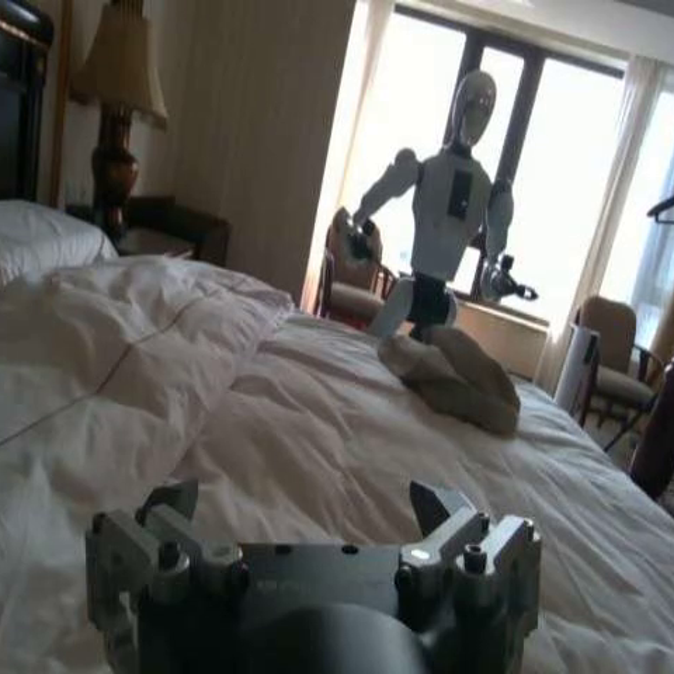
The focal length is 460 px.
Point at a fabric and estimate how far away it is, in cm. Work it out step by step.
Position in the image: (450, 371)
Endpoints: (414, 340), (515, 430)
Apparent size = √((515 - 414)² + (430 - 340)²) = 135 px
Real size ≈ 38.8 cm
Distance from the camera = focal length × real size / apparent size = 460 × 38.8 / 135 = 132.2 cm
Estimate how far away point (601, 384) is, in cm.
354.1
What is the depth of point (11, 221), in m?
1.41
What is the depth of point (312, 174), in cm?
347.4
